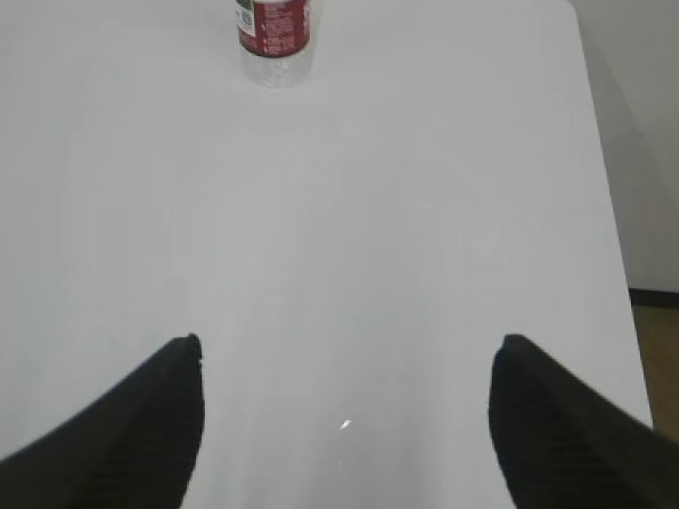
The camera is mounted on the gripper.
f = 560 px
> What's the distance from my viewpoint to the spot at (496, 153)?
In camera coordinates, the spot at (496, 153) has a depth of 470 mm.
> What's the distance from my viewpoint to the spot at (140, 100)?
In camera coordinates, the spot at (140, 100) has a depth of 486 mm.
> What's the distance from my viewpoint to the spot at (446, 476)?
In camera coordinates, the spot at (446, 476) has a depth of 340 mm.
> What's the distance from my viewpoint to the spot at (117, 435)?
In camera coordinates, the spot at (117, 435) has a depth of 79 mm.
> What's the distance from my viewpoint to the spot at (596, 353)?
In camera coordinates, the spot at (596, 353) has a depth of 383 mm.
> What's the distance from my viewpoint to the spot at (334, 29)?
In camera coordinates, the spot at (334, 29) has a depth of 545 mm.
